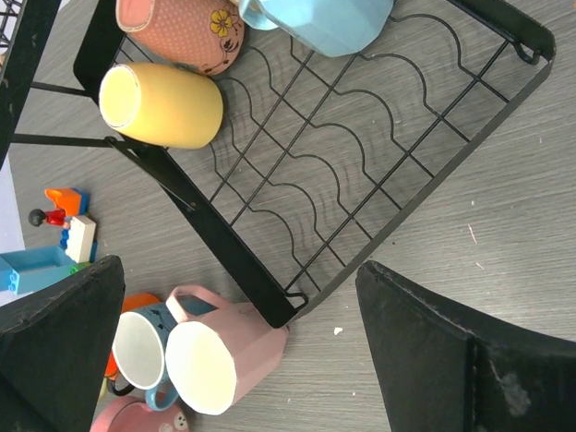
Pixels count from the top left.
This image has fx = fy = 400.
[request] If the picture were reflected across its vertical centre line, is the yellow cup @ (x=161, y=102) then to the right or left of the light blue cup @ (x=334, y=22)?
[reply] Right
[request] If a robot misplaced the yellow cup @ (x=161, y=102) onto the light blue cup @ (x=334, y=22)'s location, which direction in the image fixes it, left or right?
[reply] Left
